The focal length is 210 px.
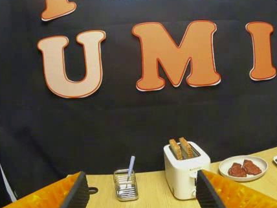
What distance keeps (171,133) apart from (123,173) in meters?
0.264

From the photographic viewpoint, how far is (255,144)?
0.861 metres

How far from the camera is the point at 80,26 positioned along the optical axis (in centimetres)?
77.8

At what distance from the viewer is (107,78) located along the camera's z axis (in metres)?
0.793

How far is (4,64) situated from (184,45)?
2.514ft

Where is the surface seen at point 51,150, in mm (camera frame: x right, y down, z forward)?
(-375, 234, 848)

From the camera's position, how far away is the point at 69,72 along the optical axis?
0.797 m

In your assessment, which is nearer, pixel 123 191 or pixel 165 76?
pixel 123 191

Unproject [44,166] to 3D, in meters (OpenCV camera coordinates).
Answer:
(-0.429, 0.337, 0.870)

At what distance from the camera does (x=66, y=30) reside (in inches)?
30.65

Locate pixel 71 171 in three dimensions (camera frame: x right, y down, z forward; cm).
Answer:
(-29.5, 34.7, 86.9)

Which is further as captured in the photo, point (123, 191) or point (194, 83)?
point (194, 83)

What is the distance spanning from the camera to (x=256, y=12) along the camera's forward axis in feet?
2.589

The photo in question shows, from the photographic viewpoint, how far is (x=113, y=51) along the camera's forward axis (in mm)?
779

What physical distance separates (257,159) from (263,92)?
0.342 metres

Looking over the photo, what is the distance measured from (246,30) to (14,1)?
1.074 m

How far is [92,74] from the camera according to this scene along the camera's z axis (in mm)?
792

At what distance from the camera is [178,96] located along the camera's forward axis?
2.635ft

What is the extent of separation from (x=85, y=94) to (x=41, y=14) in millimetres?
448

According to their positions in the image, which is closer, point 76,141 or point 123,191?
point 123,191

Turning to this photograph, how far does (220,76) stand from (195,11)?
325 millimetres
